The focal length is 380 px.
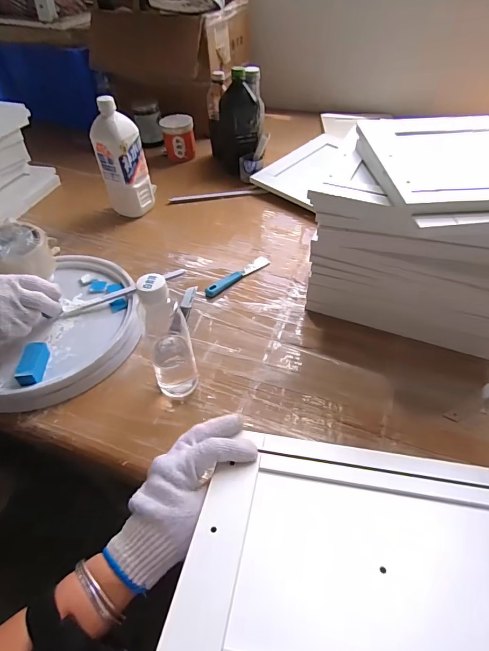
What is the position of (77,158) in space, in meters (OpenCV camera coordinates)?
(-0.531, -0.529, 1.214)

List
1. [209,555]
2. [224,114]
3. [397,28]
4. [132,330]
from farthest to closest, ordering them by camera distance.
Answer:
[397,28], [224,114], [132,330], [209,555]

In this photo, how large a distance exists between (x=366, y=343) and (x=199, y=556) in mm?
438

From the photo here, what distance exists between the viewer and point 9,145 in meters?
0.858

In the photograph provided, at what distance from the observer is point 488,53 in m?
1.282

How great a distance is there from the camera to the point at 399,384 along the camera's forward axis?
59.5 cm

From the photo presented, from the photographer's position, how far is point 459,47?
4.392ft

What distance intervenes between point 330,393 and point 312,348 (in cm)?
8.4

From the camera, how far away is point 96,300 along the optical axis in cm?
62.4

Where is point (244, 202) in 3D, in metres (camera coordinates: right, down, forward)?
(0.001, -0.292, 0.901)

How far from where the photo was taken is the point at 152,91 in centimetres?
107.9

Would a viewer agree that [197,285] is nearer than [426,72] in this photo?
Yes

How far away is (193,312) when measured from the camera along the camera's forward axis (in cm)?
63.6

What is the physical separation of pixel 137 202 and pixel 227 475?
2.170 feet

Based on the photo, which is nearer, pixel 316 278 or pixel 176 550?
pixel 176 550

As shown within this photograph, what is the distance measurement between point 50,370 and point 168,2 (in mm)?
1084

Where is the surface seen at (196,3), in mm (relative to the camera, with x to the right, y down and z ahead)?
(-136, -910, 1077)

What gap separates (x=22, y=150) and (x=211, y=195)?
1.467 feet

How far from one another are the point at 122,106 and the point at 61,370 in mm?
1012

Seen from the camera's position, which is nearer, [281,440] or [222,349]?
[281,440]

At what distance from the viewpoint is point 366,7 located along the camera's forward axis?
1.448m

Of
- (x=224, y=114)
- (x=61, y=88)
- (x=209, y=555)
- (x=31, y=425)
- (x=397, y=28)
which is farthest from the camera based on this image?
(x=397, y=28)

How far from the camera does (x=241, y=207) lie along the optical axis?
2.940 ft
